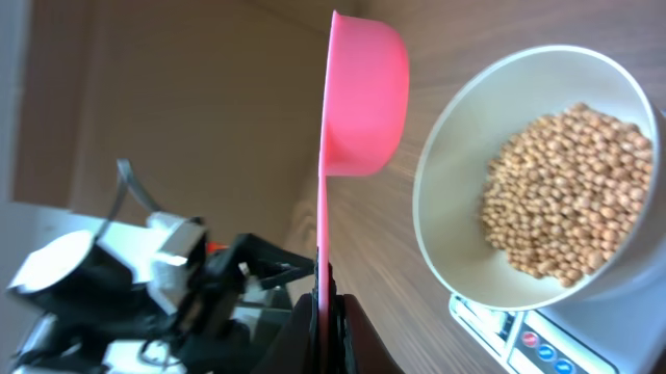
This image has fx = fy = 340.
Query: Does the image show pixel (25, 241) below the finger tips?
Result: no
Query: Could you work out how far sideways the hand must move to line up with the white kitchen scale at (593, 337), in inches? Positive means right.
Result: 6.7
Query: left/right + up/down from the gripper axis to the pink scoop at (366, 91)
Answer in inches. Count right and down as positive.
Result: 0.5, -2.1
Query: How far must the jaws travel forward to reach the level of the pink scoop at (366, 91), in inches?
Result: 1.9
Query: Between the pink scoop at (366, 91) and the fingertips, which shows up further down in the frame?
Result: the fingertips
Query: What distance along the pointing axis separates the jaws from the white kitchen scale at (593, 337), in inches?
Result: 3.4
